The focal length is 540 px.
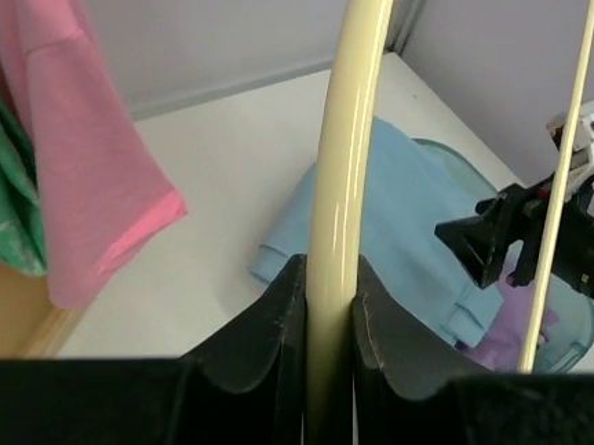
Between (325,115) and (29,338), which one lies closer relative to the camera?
(325,115)

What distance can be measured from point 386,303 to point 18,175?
339 millimetres

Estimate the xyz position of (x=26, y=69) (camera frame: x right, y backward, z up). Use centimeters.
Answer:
(-13.1, -26.4, 7.5)

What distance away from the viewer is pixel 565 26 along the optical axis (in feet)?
2.55

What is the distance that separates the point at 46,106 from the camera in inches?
10.82

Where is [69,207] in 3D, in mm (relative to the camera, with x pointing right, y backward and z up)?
(-137, -331, 9)

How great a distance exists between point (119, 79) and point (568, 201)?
616 millimetres

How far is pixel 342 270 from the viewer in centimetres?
11.0

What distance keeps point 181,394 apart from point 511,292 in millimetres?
709

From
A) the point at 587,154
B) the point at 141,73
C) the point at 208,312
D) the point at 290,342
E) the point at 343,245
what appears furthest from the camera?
the point at 141,73

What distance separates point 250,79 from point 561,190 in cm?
63.1

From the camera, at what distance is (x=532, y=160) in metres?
0.91

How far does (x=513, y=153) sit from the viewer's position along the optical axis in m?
0.94

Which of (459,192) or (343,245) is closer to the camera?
(343,245)

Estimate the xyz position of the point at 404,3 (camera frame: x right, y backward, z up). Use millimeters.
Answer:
(204, -993, 416)

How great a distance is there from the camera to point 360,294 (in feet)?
0.37

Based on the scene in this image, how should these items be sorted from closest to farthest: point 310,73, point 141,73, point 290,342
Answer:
point 290,342 < point 141,73 < point 310,73

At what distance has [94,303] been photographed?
643 mm

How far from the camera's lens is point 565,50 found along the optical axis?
31.12 inches

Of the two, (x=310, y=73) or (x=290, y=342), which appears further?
(x=310, y=73)

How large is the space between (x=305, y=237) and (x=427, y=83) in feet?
1.91

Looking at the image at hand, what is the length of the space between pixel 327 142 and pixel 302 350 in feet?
0.14

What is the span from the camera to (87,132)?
0.30m
